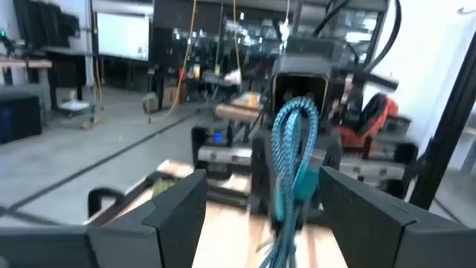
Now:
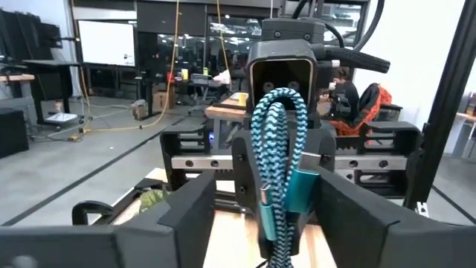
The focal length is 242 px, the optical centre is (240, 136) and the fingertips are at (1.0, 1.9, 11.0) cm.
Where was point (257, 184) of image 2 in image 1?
[271, 177]
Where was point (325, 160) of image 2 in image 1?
[331, 163]
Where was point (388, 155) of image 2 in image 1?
[388, 165]
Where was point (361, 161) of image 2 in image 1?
[363, 169]
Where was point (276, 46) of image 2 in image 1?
[297, 62]
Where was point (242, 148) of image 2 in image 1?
[261, 147]
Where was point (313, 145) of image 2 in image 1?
[321, 150]
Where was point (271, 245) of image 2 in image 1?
[279, 226]
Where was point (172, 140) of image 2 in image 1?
[200, 134]
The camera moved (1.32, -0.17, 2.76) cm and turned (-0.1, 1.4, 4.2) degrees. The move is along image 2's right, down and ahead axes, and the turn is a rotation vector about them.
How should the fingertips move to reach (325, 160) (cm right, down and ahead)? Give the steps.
Match in image 1: (331, 163)
Lens distortion: small
Corrected for the turn = (331, 163) rotated by (0.1, -1.4, -4.2) degrees = (326, 156)
Shift in y = 156 − 160 = -4 px, too small to triangulate
Depth by eye ≈ 14.6 cm
Right of the camera = (x − centre x) × depth ÷ focal length = (325 − 240) × 14.6 ÷ 242 = 5.1 cm
Down from the camera = (y − centre y) × depth ÷ focal length = (160 − 136) × 14.6 ÷ 242 = 1.4 cm
Offset = (right, down, depth) − fingertips = (5.1, 1.4, 14.6) − (1.0, 1.9, 11.0) = (4.1, -0.5, 3.6) cm
Between the fingers? no
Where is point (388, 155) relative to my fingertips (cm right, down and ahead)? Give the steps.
Match in image 1: (388, 165)
Lens distortion: small
Corrected for the turn = (388, 165) rotated by (0.1, -1.4, -4.2) degrees = (382, 154)
Shift in x = 382 − 388 = -6 px, too small to triangulate
Depth by eye ≈ 17.6 cm
Right of the camera = (x − centre x) × depth ÷ focal length = (388 − 240) × 17.6 ÷ 242 = 10.8 cm
Down from the camera = (y − centre y) × depth ÷ focal length = (155 − 136) × 17.6 ÷ 242 = 1.4 cm
Offset = (right, down, depth) − fingertips = (10.8, 1.4, 17.6) − (1.0, 1.9, 11.0) = (9.8, -0.5, 6.6) cm
Between the fingers? no
